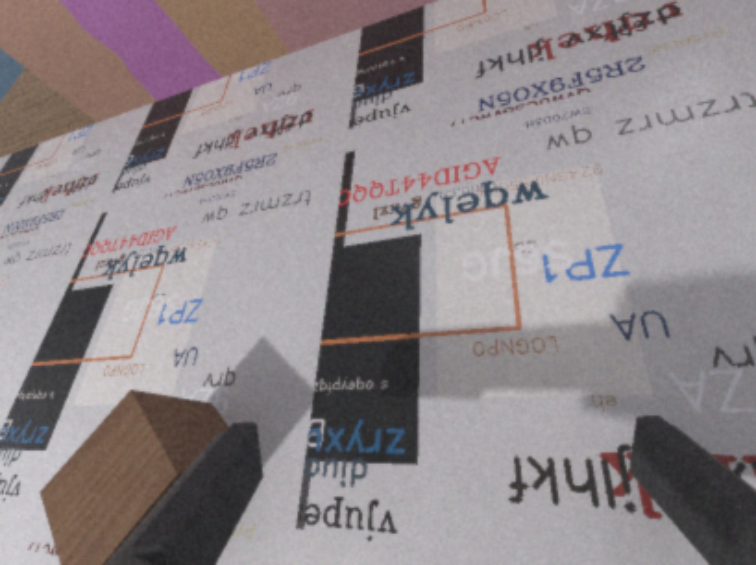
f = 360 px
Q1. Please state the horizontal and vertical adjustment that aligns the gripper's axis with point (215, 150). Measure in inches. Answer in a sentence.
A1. Go 5.6 inches left and 4.1 inches up.

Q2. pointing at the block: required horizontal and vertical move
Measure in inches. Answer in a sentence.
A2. Move the gripper 4.0 inches left and 0.8 inches down.

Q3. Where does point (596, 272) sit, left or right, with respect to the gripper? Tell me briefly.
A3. Easy: right.

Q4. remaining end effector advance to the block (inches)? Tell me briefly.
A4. 0.5 inches along the approach axis.

